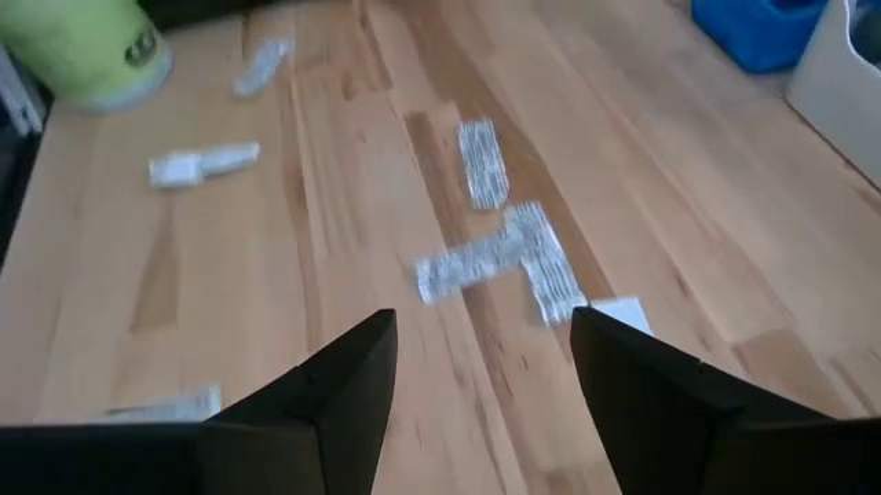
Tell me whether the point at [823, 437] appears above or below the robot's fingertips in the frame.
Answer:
below
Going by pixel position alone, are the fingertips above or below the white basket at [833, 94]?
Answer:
below
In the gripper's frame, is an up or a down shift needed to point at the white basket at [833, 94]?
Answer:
up
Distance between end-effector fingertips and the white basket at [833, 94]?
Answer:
331 millimetres
